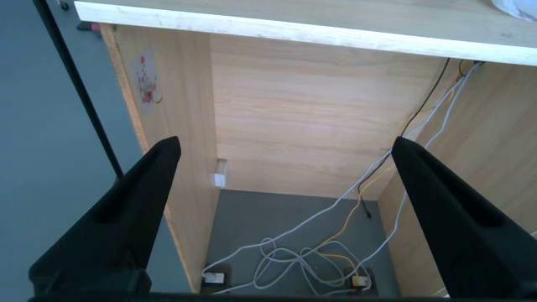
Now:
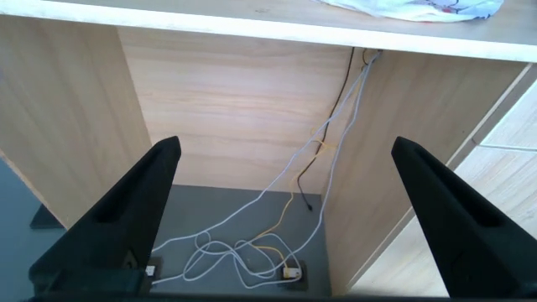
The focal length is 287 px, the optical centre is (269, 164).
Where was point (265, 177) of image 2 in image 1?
[325, 183]
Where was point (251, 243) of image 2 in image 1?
[316, 251]
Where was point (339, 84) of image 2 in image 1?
[424, 93]
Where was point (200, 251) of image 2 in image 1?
[267, 258]
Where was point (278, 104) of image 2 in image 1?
[357, 112]
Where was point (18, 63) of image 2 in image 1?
[166, 76]
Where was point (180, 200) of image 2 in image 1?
[239, 206]
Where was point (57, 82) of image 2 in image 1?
[181, 93]
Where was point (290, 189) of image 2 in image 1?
[347, 195]
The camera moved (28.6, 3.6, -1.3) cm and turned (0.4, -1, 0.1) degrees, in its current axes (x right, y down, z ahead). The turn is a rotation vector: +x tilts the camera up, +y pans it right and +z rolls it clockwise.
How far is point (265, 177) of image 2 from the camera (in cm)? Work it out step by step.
Match in image 1: (325, 183)
Lens distortion: small
Corrected for the turn = (325, 183) rotated by (-0.4, 1, -0.1) degrees = (330, 185)
Disparity in x = 330 - 265 = 65 px
Pixels from centre = 330 - 269 = 61 px
Depth = (focal length · move right - pixels from centre · move ahead) / disparity = (287 · 28.6 - 61 · (-1.3)) / 65 = (8208.2 - (-79.3)) / 65 = 8287.5 / 65 = 127.5 cm
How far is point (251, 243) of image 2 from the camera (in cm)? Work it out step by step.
Match in image 1: (316, 251)
Lens distortion: small
Corrected for the turn = (316, 251) rotated by (-0.4, 1, -0.1) degrees = (321, 253)
Disparity in x = 321 - 251 = 70 px
Pixels from centre = 321 - 269 = 52 px
Depth = (focal length · move right - pixels from centre · move ahead) / disparity = (287 · 28.6 - 52 · (-1.3)) / 70 = (8208.2 - (-67.6)) / 70 = 8275.8 / 70 = 118.2 cm
